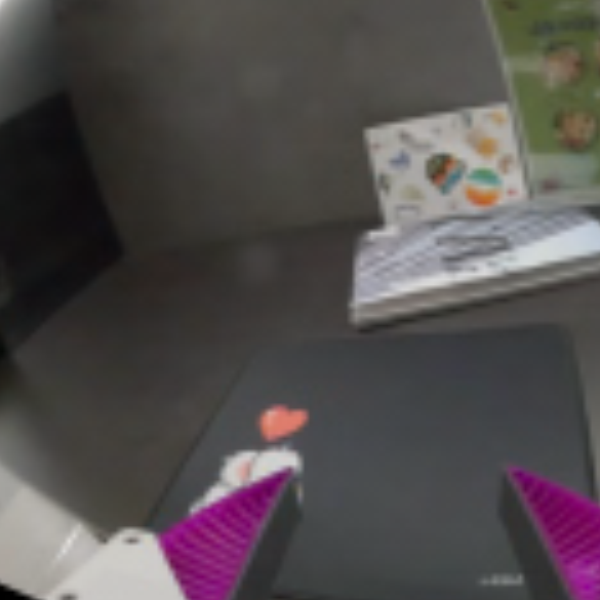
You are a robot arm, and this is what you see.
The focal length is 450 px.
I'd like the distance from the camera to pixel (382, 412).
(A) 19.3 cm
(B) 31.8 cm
B

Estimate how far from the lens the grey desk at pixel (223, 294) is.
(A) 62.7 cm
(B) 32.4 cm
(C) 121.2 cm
A

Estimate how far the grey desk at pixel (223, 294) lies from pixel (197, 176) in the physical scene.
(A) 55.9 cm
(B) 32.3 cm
B

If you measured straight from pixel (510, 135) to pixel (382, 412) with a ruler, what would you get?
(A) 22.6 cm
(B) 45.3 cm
B

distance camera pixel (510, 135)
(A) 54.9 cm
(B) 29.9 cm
A

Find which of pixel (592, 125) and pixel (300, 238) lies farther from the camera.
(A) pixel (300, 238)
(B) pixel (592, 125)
A

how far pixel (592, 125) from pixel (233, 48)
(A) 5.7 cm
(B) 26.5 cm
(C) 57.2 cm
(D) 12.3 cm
C

